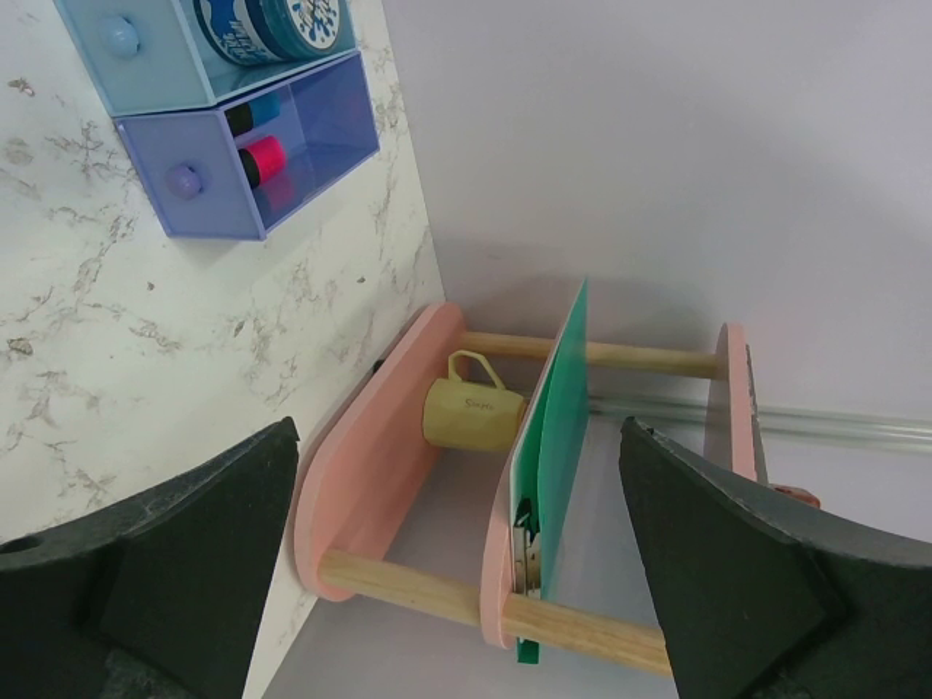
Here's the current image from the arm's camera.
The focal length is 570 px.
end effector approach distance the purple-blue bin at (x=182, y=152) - 8.3 inches
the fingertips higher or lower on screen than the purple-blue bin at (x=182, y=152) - lower
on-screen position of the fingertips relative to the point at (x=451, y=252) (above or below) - below
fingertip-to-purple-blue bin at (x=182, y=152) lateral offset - left 6.1 inches
